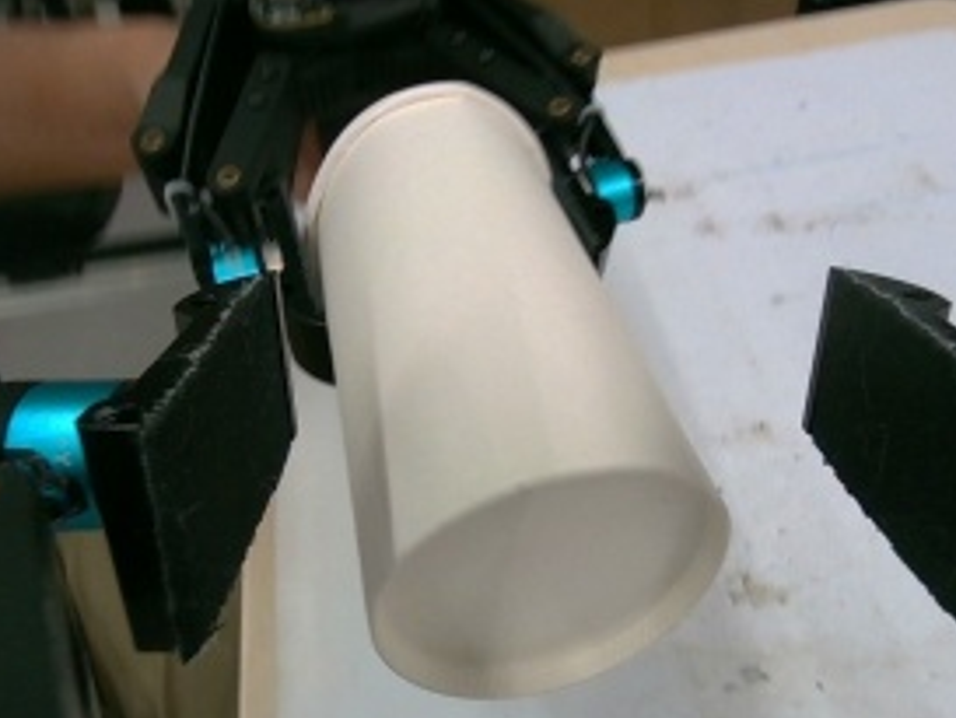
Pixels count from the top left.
In this picture, how far from the camera is the white paper cup? Answer in a sentence.
The white paper cup appears at a camera distance of 89 millimeters.
From this photo, how wide is the white paper cup? Answer in a sentence.
The white paper cup is roughly 42 millimeters across.
